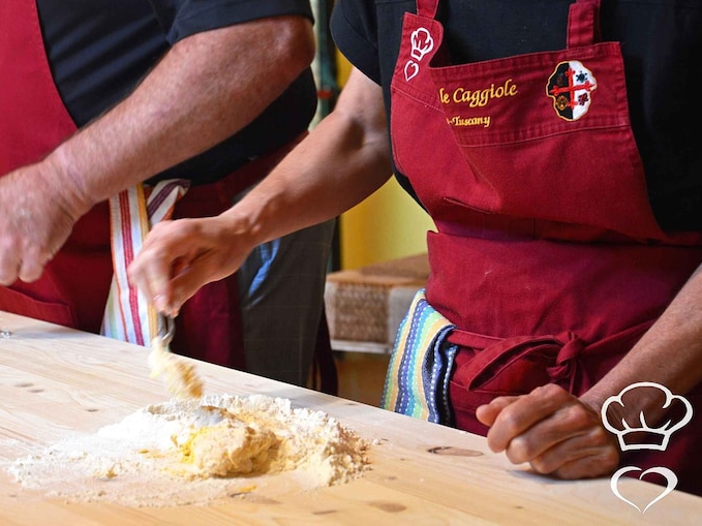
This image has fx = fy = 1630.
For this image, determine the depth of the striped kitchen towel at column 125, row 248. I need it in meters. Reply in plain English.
Relative to the camera, the striped kitchen towel at column 125, row 248 sits at a depth of 1.58 m.

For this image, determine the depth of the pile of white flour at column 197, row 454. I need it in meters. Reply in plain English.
Relative to the camera, the pile of white flour at column 197, row 454 sits at a depth of 1.14 m.

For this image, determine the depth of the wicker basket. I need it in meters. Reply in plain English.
Relative to the camera, the wicker basket sits at a depth of 2.72 m.

